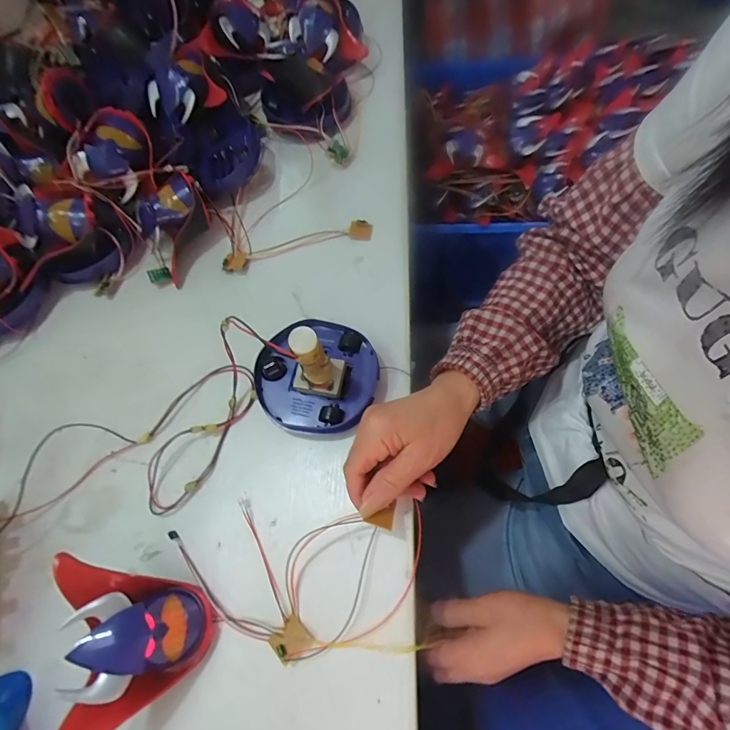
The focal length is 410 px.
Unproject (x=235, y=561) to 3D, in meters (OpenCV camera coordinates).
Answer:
(-0.107, 0.166, 0.339)

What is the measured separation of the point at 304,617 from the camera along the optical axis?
0.31 meters

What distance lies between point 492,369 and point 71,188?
465 mm

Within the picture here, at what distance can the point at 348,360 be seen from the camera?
1.254ft

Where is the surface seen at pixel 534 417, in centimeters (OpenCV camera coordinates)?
(18.4, 5.8, 42.2)

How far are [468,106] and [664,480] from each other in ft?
2.60

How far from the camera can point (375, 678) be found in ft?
0.94

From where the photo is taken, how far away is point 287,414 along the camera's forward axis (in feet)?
1.20

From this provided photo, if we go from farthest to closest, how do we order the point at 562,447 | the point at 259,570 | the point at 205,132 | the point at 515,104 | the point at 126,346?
the point at 515,104 → the point at 205,132 → the point at 126,346 → the point at 562,447 → the point at 259,570

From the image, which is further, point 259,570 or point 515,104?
point 515,104

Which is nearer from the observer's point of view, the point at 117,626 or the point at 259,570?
the point at 117,626

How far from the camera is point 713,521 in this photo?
0.19m

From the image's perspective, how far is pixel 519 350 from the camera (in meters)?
0.33

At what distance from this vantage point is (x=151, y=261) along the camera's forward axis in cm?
48.6

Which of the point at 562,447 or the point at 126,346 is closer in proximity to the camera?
the point at 562,447

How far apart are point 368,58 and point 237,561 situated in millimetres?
631

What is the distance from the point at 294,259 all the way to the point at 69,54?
0.45m

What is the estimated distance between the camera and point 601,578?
39.2cm

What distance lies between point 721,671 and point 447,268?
2.032 feet

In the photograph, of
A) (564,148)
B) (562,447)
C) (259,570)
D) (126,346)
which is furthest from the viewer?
(564,148)

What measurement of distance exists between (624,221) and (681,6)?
1.92m

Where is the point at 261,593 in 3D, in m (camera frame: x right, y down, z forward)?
(-0.083, 0.186, 0.325)

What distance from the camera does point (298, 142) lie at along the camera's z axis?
53.0 cm
